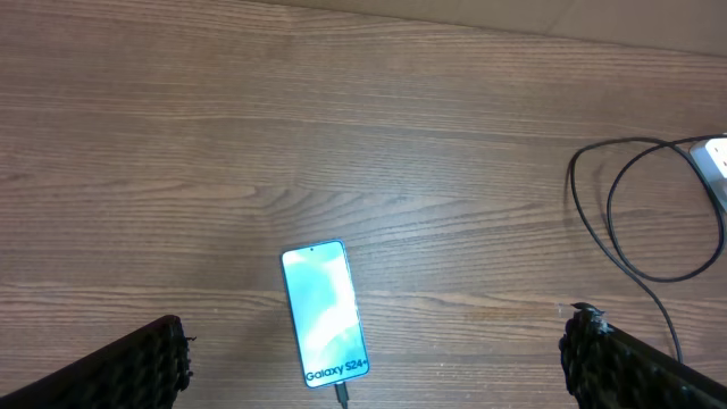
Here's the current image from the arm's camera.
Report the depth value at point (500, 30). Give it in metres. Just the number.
0.537
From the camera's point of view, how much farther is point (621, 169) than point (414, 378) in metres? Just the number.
0.088
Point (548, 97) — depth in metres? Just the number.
0.528
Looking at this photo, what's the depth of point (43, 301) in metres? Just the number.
0.398
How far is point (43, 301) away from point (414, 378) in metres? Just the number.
0.422
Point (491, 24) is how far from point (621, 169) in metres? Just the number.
0.280
